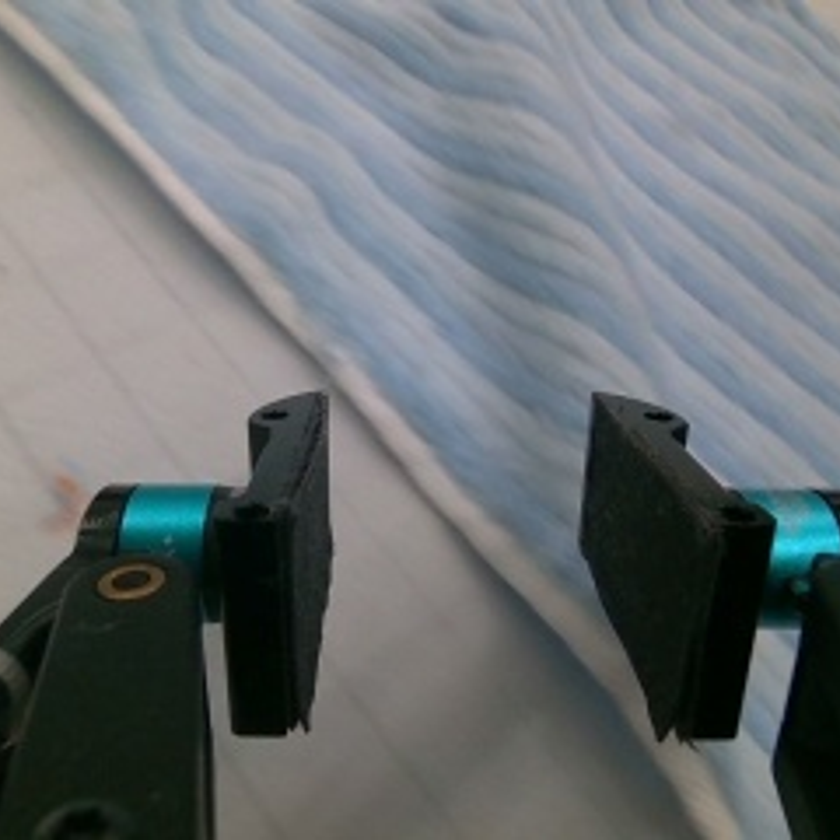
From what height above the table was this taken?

119 millimetres

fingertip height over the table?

24 millimetres

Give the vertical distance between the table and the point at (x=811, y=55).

0 millimetres

